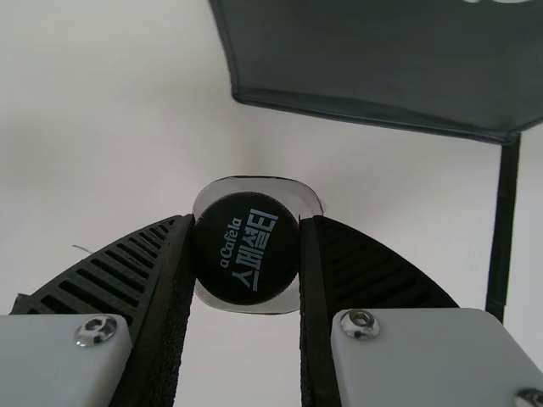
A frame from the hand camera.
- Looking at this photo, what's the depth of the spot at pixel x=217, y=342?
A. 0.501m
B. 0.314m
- B. 0.314m
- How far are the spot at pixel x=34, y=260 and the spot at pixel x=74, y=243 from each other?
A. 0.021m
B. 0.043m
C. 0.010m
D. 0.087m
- B. 0.043m
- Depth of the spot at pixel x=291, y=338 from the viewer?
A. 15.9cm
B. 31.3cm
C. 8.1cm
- B. 31.3cm
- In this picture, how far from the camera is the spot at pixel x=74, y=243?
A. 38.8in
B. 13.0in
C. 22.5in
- B. 13.0in
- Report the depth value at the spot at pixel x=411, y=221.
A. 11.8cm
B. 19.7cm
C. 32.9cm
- C. 32.9cm
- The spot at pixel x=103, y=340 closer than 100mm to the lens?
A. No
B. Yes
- B. Yes
